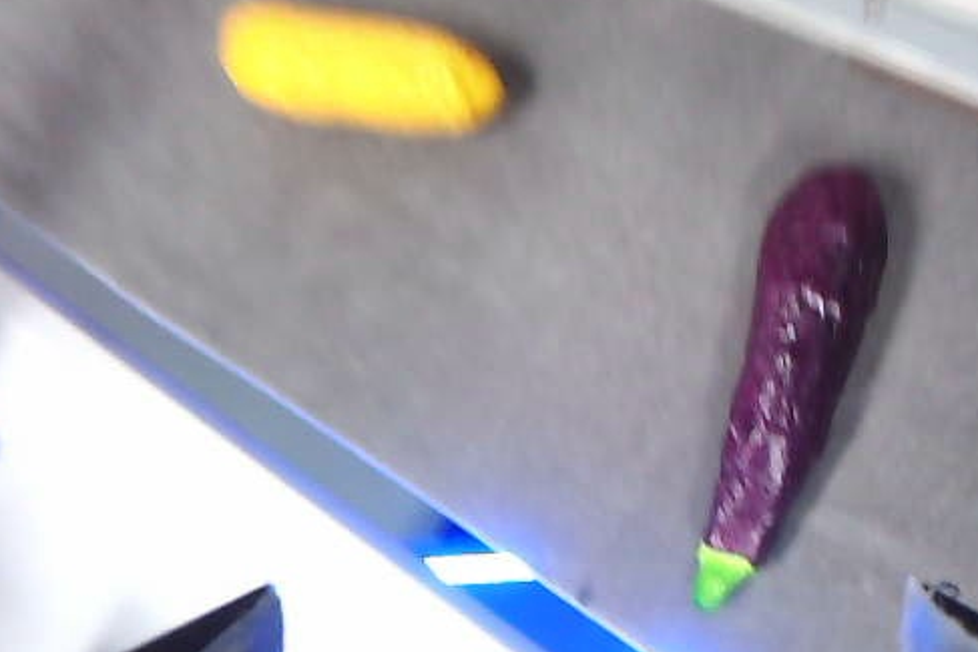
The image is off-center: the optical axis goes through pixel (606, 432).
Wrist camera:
1. x, y, z in cm of the corn relative to the camera (x right, y down, z forward)?
[-9.8, -14.5, 36.5]
2. Could you estimate the x, y, z coordinates of the eggplant relative to the camera? I'd like them in cm, and the axes are x right, y down, z forward.
[6.3, -1.9, 31.2]
